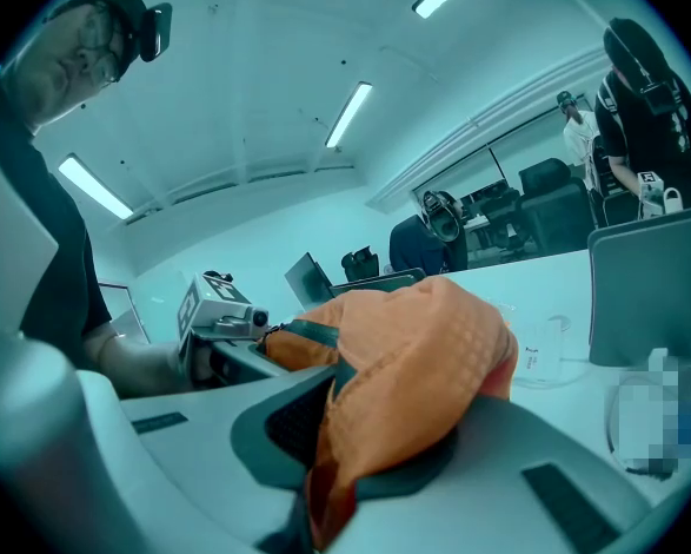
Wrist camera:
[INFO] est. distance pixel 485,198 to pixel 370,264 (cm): 169
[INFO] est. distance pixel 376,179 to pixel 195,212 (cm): 361
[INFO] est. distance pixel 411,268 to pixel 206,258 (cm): 294
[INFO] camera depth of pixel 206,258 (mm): 2413
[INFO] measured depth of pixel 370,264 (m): 2.27
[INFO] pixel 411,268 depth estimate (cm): 130
